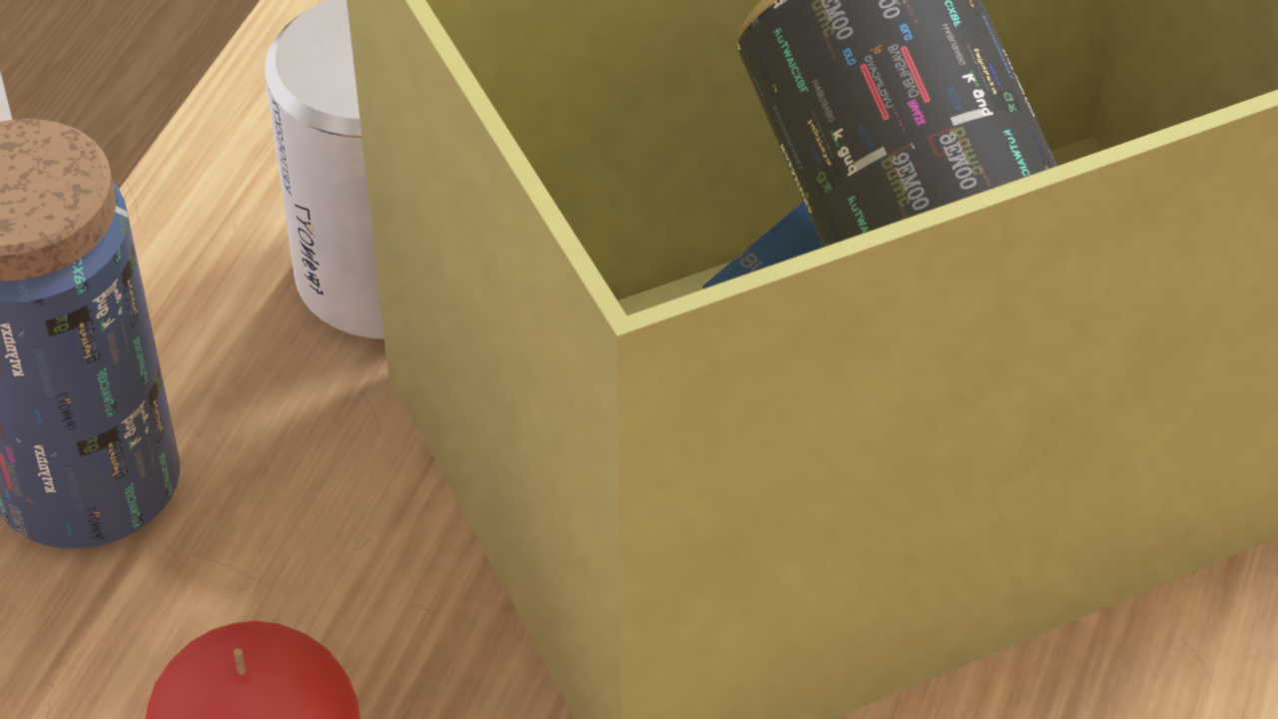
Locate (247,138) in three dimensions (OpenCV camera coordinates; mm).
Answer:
(-154, -87, 1012)

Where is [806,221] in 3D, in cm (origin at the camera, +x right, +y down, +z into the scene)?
(5.5, -4.5, 83.9)

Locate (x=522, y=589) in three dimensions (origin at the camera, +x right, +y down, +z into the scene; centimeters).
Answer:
(-3.8, 7.5, 84.0)

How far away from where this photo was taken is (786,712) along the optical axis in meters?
0.814

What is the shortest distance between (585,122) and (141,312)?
0.539 ft

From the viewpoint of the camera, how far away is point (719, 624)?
29.94 inches

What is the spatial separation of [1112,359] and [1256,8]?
0.181m

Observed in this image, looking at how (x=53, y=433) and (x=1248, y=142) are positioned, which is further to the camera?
(x=53, y=433)

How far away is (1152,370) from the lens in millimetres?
768

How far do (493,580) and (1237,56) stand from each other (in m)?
0.315

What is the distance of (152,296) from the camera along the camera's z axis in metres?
0.955

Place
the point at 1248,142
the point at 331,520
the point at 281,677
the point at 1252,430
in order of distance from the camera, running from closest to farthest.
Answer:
1. the point at 1248,142
2. the point at 281,677
3. the point at 1252,430
4. the point at 331,520

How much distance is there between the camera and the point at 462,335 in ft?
2.627

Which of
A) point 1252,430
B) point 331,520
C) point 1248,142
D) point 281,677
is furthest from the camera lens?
point 331,520

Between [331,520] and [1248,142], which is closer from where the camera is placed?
[1248,142]

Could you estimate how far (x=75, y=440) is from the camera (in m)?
0.829

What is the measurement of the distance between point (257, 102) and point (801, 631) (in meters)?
0.366

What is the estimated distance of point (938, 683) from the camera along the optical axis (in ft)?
2.755

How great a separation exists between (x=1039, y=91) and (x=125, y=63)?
146.7 cm

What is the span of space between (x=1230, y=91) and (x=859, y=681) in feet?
0.835

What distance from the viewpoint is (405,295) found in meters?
0.858

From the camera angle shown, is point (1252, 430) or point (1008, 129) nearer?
point (1008, 129)

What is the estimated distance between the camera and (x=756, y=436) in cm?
70.2
